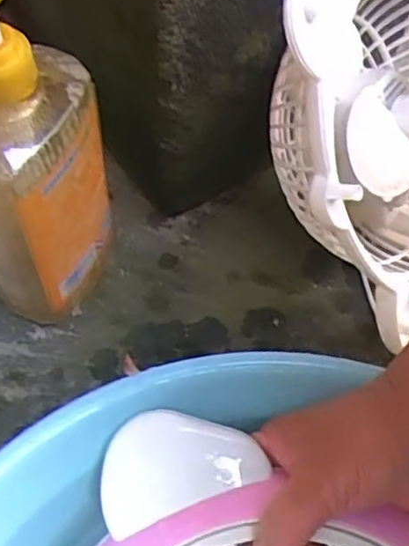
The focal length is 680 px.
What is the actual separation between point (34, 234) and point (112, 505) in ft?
0.567

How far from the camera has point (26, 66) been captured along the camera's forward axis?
35.9cm

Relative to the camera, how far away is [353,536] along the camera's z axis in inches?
12.53

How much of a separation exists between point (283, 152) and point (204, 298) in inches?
5.86

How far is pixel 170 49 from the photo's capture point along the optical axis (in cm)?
41.9

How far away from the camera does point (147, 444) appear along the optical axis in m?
0.345

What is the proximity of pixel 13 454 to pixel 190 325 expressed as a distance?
0.219m

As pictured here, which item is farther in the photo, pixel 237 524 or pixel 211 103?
pixel 211 103

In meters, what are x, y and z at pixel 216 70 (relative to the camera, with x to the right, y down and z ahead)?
(0.008, -0.135, 0.453)

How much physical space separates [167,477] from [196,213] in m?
0.285

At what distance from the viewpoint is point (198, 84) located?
452 mm

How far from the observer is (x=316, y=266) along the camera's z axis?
1.845ft

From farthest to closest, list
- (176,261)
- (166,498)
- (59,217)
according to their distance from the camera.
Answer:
(176,261) > (59,217) > (166,498)

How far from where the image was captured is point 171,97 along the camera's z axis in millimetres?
451

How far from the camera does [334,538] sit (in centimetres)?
31.9

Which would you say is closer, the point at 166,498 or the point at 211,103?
the point at 166,498

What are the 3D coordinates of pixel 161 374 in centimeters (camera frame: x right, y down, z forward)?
(-2.3, 5.4, 35.6)

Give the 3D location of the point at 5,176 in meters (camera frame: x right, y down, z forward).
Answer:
(-0.108, -0.052, 0.366)

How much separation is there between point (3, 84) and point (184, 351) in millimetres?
242

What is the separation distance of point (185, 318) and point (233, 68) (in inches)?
7.51

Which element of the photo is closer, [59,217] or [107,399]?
[107,399]

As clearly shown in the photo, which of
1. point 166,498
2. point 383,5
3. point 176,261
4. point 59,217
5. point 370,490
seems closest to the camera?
point 370,490

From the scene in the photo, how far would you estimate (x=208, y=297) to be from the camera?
541 millimetres
